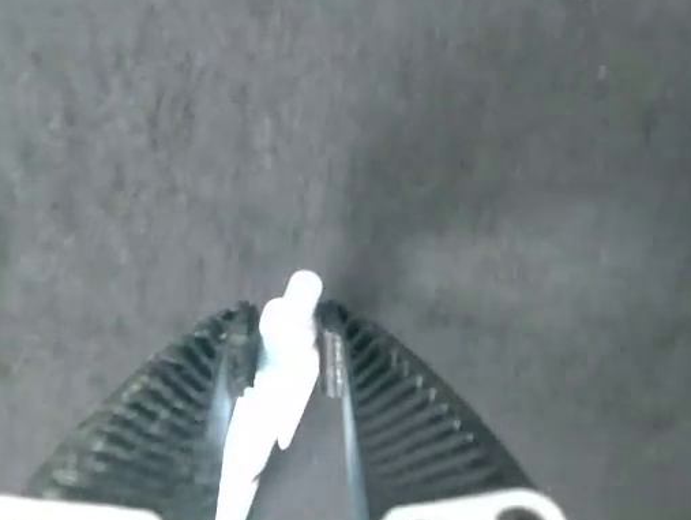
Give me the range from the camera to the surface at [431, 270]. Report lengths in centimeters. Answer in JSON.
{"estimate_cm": 15.2}
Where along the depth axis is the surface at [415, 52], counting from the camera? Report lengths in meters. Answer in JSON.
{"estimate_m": 0.128}
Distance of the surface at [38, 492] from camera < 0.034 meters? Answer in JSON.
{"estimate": false}
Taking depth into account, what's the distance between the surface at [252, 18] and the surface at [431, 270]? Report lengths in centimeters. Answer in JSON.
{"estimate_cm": 7.1}
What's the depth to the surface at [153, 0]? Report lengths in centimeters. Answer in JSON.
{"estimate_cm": 12.5}
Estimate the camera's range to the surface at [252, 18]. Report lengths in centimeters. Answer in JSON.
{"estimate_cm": 12.6}
